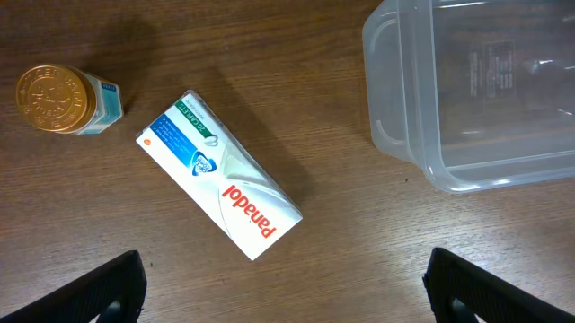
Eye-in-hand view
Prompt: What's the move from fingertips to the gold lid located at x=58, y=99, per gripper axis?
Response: Left: 13 cm / up: 3 cm / forward: 9 cm

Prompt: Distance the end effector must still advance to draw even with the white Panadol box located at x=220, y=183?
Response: 11 cm

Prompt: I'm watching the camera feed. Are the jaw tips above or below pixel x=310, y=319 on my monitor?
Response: Above

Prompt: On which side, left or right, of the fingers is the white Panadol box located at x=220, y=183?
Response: Left

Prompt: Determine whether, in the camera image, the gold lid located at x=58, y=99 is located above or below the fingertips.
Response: Above

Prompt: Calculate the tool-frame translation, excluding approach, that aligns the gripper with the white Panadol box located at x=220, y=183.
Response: Left: 5 cm / down: 3 cm

